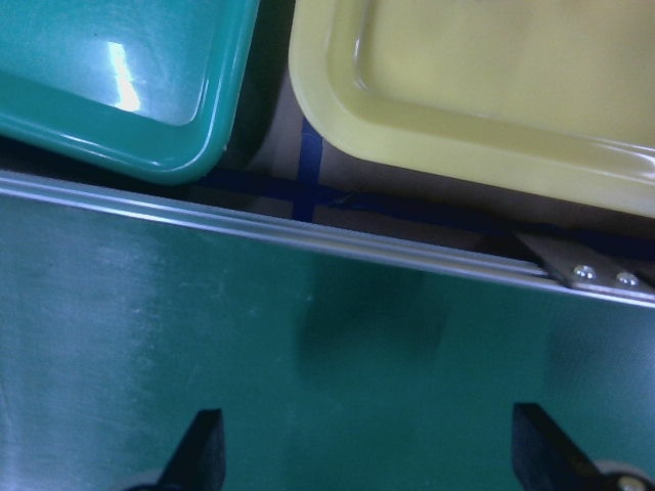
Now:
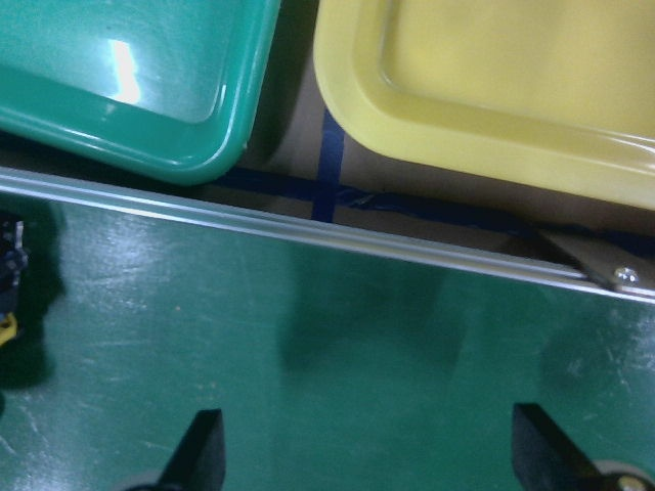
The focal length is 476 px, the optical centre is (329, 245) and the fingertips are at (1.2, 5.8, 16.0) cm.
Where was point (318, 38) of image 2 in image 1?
[293, 44]
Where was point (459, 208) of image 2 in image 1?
[434, 208]
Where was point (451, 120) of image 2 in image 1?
[424, 124]
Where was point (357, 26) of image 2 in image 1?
[330, 34]
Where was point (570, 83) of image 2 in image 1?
[540, 88]
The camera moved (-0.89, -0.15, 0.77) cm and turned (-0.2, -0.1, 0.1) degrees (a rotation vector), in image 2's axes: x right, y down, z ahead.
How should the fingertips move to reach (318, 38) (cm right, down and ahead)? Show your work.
Same point in image 1: (293, 44)
Lens distortion: small
With the camera's turn undone = (293, 44) rotated by (0.2, 0.1, -0.1) degrees = (293, 42)
Shift in x = 293 - 318 = -25 px
Pixels from centre = 293 - 329 = -36 px
Depth = (focal length · move right - pixels from centre · move ahead) / shift = (476 · (-0.89) - (-36) · 0.77) / (-25) = (-423.64 - (-27.72)) / (-25) = -395.92 / (-25) = 15.8 cm
Right of the camera = (x - centre x) · depth / focal length = (318 - 329) · 15.8 / 476 = -0.4 cm
Down from the camera = (y - centre y) · depth / focal length = (38 - 245) · 15.8 / 476 = -6.9 cm
Offset = (right, down, depth) - fingertips = (-0.4, -6.9, 15.8) - (1.2, 5.8, 16.0) = (-1.6, -12.7, -0.2) cm
Between the fingers? no
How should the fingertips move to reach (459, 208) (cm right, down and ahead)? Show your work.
Same point in image 1: (434, 208)
Lens distortion: small
With the camera's turn undone = (434, 208) rotated by (0.2, 0.1, -0.1) degrees = (435, 206)
Shift in x = 435 - 459 = -24 px
Pixels from centre = 435 - 329 = 106 px
Depth = (focal length · move right - pixels from centre · move ahead) / shift = (476 · (-0.89) - 106 · 0.77) / (-24) = (-423.64 - 81.62) / (-24) = -505.26 / (-24) = 21.1 cm
Right of the camera = (x - centre x) · depth / focal length = (459 - 329) · 21.1 / 476 = 5.8 cm
Down from the camera = (y - centre y) · depth / focal length = (208 - 245) · 21.1 / 476 = -1.6 cm
Offset = (right, down, depth) - fingertips = (5.8, -1.6, 21.1) - (1.2, 5.8, 16.0) = (4.6, -7.4, 5.1) cm
Between the fingers? no
